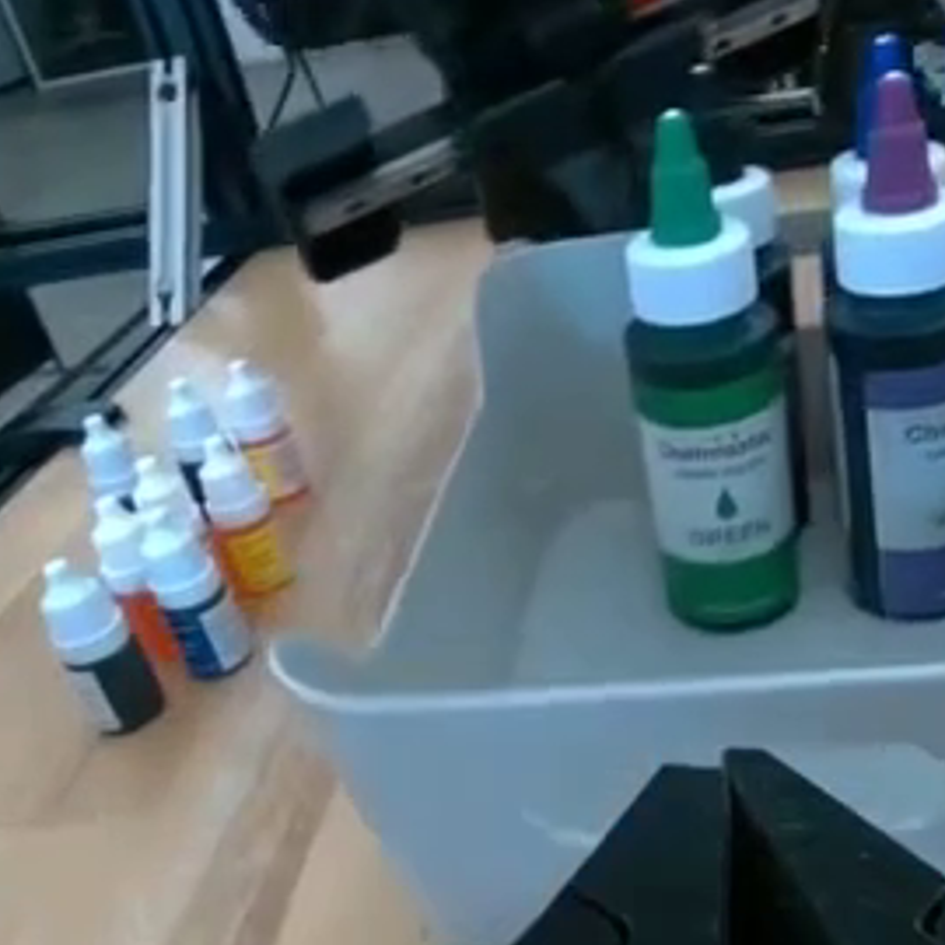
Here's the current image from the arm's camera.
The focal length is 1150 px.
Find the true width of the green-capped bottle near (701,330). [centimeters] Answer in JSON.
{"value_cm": 3.1}
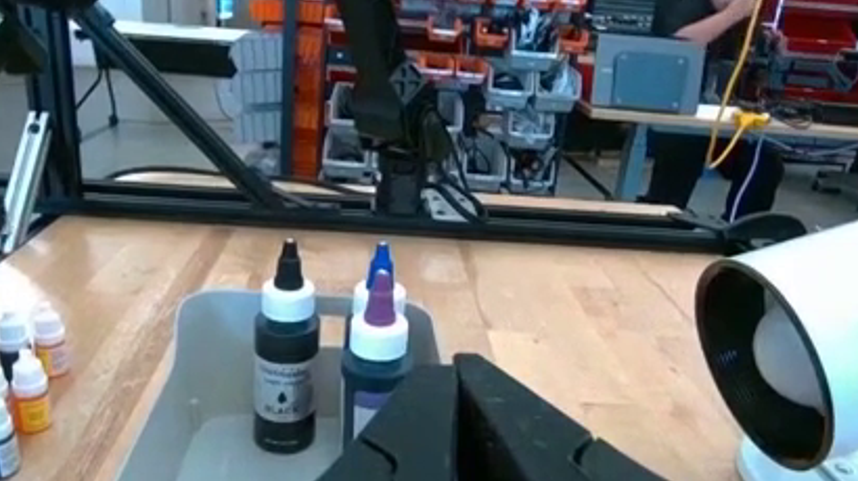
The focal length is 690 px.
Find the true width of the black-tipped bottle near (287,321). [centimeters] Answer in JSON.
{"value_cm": 3.3}
